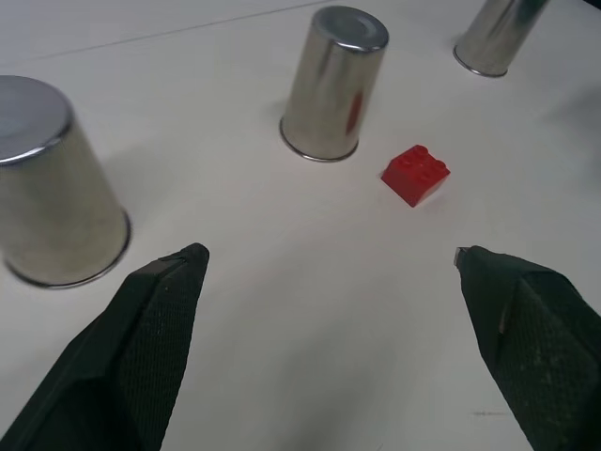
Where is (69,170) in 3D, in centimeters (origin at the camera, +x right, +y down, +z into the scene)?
(-9.4, -2.3, 14.9)

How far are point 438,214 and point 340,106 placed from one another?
0.329 feet

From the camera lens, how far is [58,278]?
0.592ft

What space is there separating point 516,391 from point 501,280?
22 millimetres

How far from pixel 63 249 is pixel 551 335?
0.186 meters

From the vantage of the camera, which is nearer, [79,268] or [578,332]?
[578,332]

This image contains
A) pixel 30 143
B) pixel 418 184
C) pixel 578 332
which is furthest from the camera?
pixel 418 184

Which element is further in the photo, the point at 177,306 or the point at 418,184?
the point at 418,184

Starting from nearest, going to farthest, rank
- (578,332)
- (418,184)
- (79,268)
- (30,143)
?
(578,332) → (30,143) → (79,268) → (418,184)

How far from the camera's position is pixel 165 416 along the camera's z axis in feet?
0.238

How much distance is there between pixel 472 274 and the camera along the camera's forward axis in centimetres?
9.0

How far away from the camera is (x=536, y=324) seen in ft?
0.220

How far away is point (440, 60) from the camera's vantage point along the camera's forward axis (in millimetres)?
382

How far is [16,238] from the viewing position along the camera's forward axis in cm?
15.7

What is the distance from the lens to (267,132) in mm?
269

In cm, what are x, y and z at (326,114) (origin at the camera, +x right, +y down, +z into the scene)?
(1.7, -7.4, 24.3)

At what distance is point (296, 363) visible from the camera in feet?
0.541

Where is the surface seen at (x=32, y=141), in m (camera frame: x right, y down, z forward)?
(-0.098, -0.031, 0.134)

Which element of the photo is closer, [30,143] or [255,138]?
[30,143]

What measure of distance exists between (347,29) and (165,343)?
21.3 centimetres

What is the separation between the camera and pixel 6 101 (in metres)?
0.139

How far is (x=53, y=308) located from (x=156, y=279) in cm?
13.9

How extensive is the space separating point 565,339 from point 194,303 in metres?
0.077
